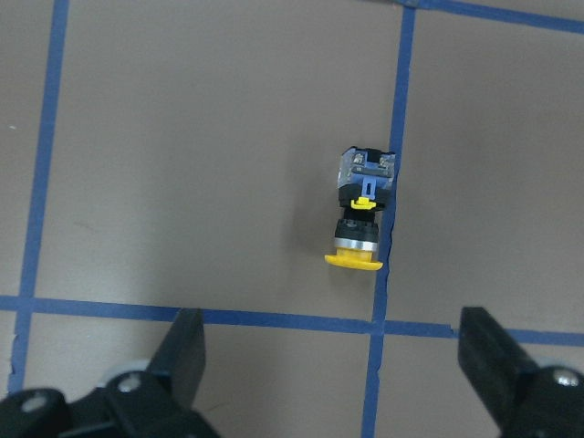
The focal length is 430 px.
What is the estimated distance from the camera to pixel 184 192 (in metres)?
0.294

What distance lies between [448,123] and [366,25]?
0.308ft

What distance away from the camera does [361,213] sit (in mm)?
279

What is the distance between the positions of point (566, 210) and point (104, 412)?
0.339 metres

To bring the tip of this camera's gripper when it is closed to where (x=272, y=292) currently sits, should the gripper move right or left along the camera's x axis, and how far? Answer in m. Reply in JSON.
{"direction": "left", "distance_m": 0.030}

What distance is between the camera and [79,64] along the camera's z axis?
289 mm

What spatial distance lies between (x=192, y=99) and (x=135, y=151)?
2.10 inches

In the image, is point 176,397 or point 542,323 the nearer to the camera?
point 176,397

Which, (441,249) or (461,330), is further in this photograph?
(441,249)

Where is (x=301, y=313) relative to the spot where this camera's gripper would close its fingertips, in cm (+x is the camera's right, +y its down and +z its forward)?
(-1.0, 2.9, 14.1)

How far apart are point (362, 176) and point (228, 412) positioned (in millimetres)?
184

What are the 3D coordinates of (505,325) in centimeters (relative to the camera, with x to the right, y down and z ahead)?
(15.3, 8.0, 31.5)

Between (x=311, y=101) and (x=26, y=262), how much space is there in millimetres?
222

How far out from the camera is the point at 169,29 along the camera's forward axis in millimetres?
296

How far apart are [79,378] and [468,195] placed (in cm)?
30.0

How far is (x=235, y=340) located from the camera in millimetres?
295

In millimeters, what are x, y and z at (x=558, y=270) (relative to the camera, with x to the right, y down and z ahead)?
(196, 40, 321)

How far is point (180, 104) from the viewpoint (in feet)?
0.969

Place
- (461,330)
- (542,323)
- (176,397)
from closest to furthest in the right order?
(176,397), (461,330), (542,323)

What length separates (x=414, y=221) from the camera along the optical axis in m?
0.311

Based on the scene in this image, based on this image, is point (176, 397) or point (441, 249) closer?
point (176, 397)

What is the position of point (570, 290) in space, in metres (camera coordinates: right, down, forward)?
(0.205, 0.055, 0.321)

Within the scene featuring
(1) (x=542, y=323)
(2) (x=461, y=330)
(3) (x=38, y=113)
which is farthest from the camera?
(1) (x=542, y=323)

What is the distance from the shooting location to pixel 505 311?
1.034ft

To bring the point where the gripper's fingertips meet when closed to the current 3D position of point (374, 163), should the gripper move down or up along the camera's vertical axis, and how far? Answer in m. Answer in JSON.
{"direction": "up", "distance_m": 0.073}

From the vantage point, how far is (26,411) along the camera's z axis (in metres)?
0.090

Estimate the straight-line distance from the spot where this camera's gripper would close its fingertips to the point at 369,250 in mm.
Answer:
122
